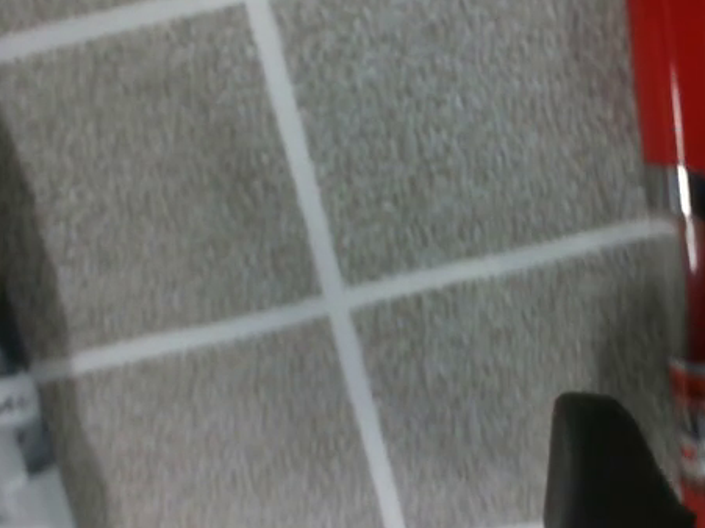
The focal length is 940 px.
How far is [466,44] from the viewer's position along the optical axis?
11.7cm

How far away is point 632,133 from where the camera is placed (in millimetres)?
120

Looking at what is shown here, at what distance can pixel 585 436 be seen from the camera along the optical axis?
0.094 meters

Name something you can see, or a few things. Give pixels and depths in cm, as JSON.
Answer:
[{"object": "pen", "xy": [702, 180], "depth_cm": 11.0}]

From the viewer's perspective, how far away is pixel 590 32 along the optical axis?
0.116m

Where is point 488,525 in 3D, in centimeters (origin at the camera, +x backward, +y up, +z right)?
(-13.4, -3.7, 1.9)

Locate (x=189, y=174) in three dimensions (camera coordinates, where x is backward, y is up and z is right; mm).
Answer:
(-121, 11, -21)

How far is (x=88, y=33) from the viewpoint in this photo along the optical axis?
11.7 cm

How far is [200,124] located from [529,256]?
4.6cm

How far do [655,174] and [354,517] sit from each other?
0.063 meters

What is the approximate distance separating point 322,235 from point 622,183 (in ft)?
0.129

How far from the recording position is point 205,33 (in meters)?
0.117

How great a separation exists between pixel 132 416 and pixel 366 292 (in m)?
0.037

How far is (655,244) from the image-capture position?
122 millimetres

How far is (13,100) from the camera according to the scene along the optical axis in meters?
0.119
